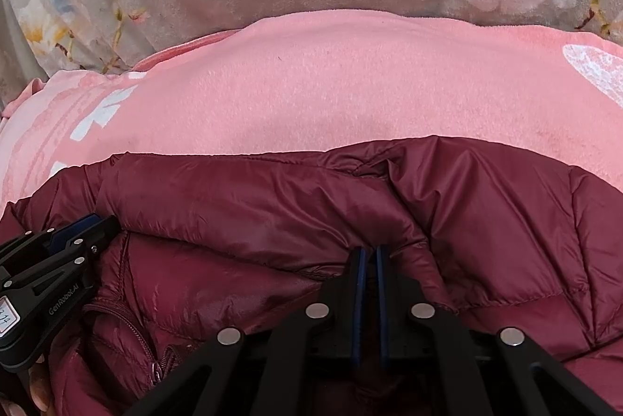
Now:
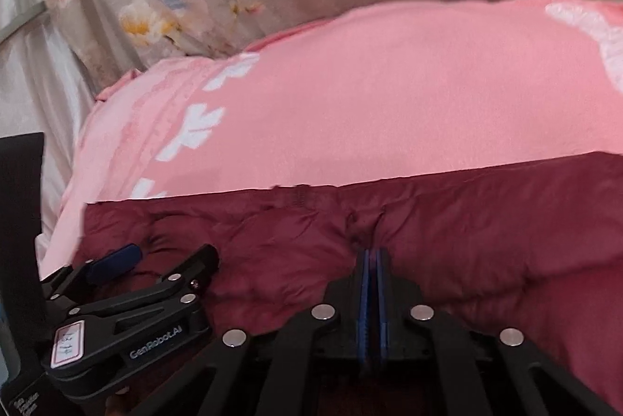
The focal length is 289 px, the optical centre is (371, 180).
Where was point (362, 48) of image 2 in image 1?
[230, 115]
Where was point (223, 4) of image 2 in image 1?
[105, 9]
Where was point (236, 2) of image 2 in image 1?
[119, 6]
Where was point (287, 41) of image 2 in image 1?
[169, 67]
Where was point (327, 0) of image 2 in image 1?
[224, 5]
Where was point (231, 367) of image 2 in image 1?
on the gripper
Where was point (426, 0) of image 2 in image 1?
[374, 11]
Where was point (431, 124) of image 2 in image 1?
hidden
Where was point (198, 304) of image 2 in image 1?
on the gripper
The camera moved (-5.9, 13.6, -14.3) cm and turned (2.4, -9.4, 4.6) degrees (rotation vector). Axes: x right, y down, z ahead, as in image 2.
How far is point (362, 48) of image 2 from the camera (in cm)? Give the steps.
Same point in image 1: (230, 115)
Lens distortion: too large to triangulate
Depth by eye ≈ 33.8 cm
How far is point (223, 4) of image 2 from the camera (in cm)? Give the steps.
Same point in image 1: (105, 9)
Lens distortion: too large to triangulate
Depth by eye ≈ 41.0 cm
